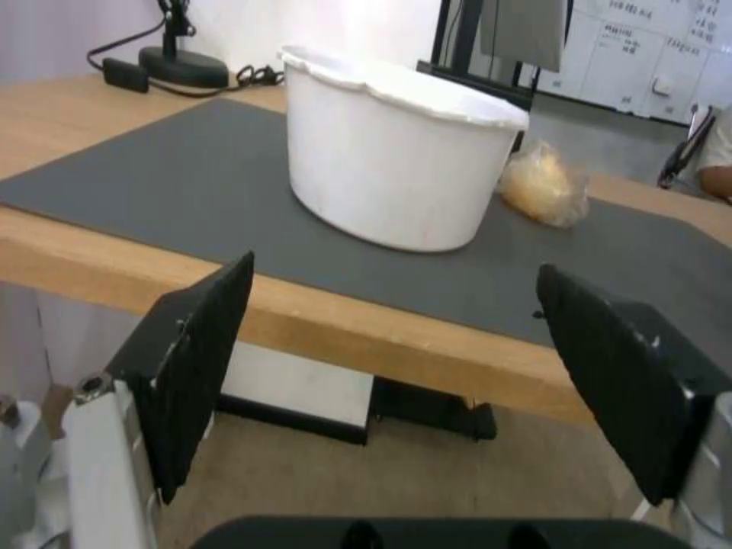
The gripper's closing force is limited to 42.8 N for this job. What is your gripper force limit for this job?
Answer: 42.8 N
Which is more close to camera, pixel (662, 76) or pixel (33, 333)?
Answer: Pixel (33, 333)
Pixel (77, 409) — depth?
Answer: 7.1 cm
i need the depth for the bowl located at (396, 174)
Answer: 27.5 cm
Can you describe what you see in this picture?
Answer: Between my two black gripper fingers I see a wooden table with a dark grey mat, holding a white tub and a clear plastic bag with something yellowish inside.
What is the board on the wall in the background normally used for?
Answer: It is normally used for writing notes or plans that can be wiped off later.
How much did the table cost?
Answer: I can't tell what the table cost from a photo.
